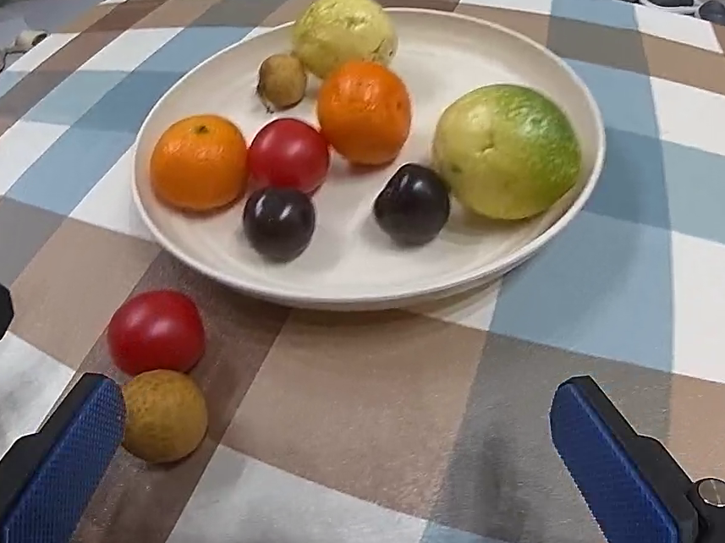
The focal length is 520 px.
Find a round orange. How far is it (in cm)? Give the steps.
Position in the image: (363, 98)
Endpoints: (364, 62), (364, 165)
Size in the image = 165 - 62 = 103 px
Actual size ≈ 4.3 cm
Distance = focal length · actual size / size in the image = 520 · 4.3 / 103 = 21.7 cm
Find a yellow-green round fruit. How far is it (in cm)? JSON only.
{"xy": [504, 148], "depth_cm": 16.3}
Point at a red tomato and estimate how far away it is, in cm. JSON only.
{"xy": [156, 331], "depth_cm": 15.5}
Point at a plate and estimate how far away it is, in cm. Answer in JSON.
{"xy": [447, 57], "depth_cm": 27.6}
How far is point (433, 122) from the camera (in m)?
0.24
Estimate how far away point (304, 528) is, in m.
0.13
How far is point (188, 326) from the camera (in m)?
0.16
